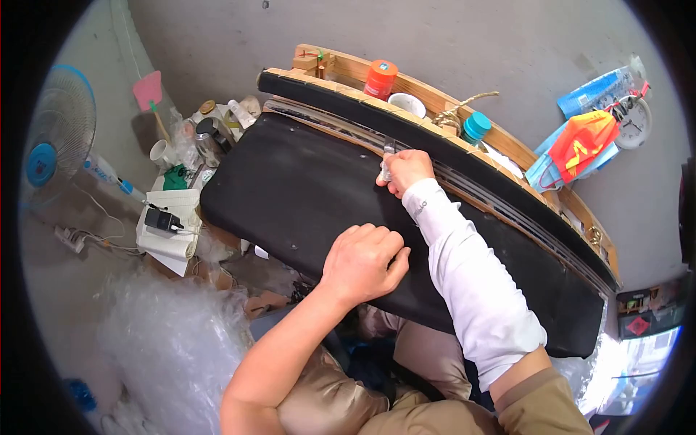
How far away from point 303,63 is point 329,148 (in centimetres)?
16.3

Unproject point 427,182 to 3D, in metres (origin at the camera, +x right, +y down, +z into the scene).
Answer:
(0.086, -0.040, 0.270)

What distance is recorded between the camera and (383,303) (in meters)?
0.34

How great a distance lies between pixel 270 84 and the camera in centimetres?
31.7

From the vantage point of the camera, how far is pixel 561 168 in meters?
0.26

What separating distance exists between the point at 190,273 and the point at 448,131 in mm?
1121

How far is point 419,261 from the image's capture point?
318 millimetres

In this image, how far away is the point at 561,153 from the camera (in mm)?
257

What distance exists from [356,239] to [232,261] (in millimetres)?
862

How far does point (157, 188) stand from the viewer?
0.51 m

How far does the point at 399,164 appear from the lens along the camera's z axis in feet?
0.95

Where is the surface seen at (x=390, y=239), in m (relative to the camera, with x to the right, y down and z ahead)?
(0.038, 0.031, 0.268)

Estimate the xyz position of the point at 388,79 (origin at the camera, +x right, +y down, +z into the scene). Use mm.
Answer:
(52, -236, 337)

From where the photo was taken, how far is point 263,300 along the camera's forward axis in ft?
2.92

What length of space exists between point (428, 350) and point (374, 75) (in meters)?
0.60

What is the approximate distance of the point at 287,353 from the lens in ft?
0.68

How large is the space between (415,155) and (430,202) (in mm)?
78

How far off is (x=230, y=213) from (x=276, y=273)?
0.72m
